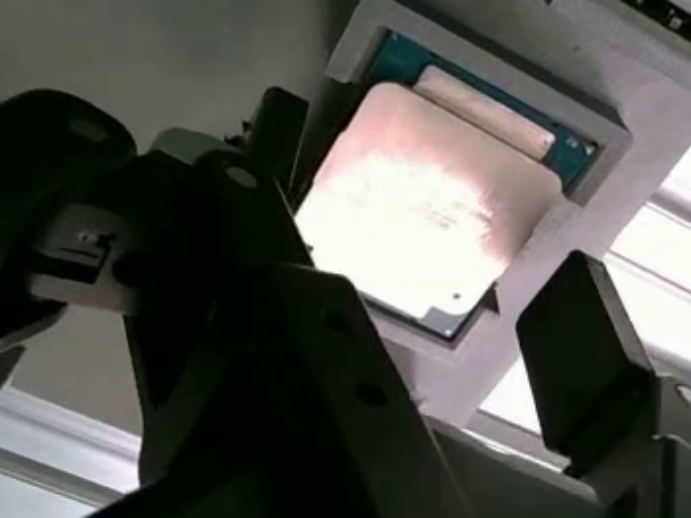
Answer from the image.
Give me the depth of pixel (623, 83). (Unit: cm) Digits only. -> 15.2
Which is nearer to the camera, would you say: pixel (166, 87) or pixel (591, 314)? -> pixel (591, 314)
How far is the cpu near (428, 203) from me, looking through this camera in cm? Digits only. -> 15.2
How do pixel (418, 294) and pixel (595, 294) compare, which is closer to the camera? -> pixel (595, 294)
